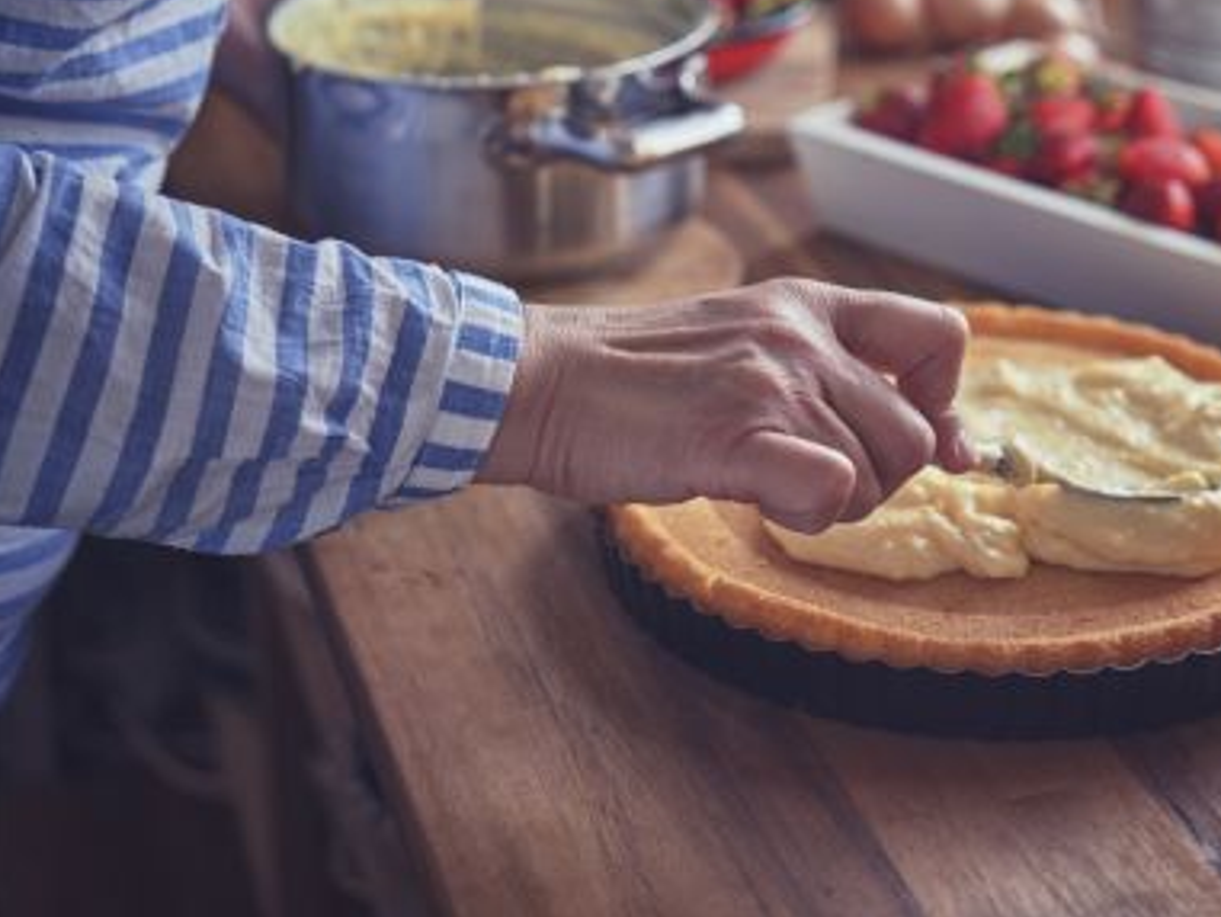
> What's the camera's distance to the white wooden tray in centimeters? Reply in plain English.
The estimated depth of the white wooden tray from the camera is 169 centimeters.
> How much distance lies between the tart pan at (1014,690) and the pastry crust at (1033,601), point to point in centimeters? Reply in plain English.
The real-world distance between the tart pan at (1014,690) and the pastry crust at (1033,601) is approximately 6 centimeters.
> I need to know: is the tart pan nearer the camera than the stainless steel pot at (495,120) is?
yep
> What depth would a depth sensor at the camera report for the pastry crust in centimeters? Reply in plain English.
From the lens, the pastry crust is about 145 centimeters away.
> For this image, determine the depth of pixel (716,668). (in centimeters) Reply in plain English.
The distance from the camera to pixel (716,668) is 145 centimeters.
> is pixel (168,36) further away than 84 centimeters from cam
yep
